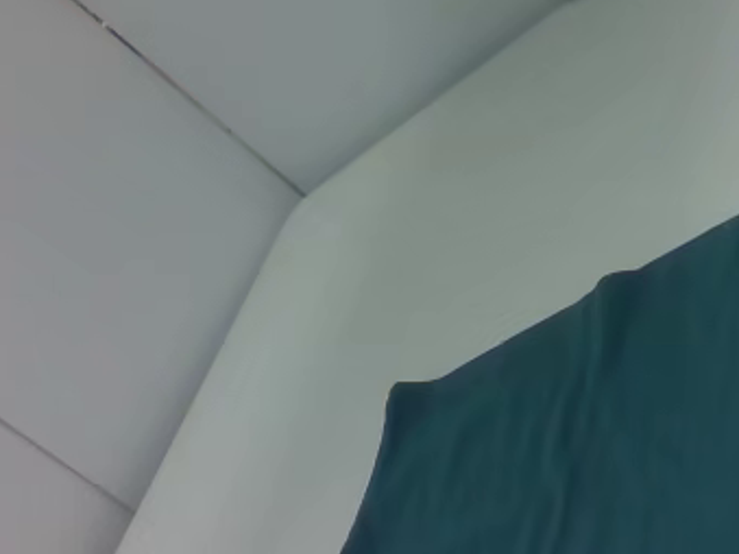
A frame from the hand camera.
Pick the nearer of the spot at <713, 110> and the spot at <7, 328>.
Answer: The spot at <713, 110>.
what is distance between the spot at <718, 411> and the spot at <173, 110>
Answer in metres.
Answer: 0.751 metres.
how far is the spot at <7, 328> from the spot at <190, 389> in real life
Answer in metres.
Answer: 0.169 metres.
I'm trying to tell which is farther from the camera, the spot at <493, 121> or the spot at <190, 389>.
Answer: The spot at <190, 389>.
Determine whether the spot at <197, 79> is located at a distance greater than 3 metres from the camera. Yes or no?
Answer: No.
